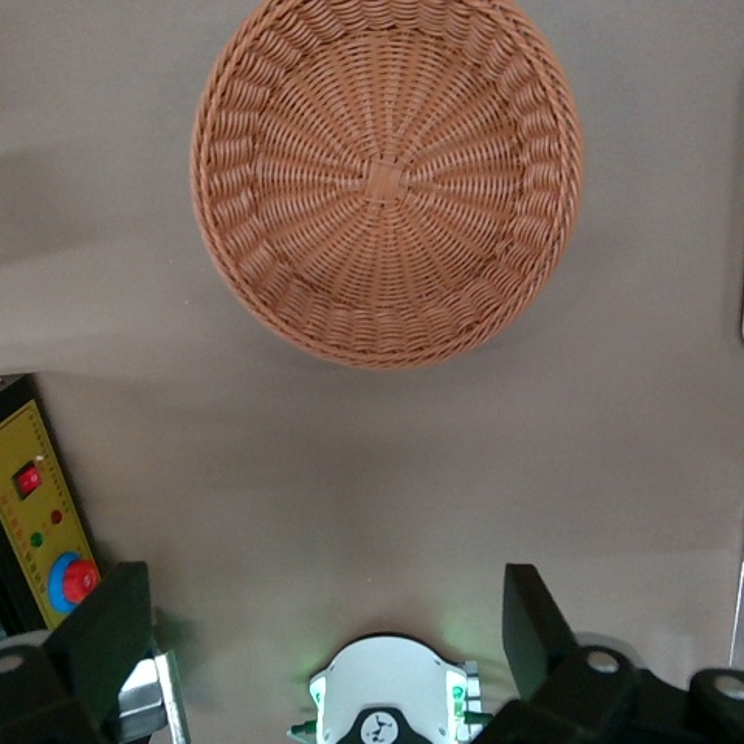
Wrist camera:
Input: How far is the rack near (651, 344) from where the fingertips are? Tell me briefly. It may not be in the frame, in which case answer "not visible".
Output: not visible
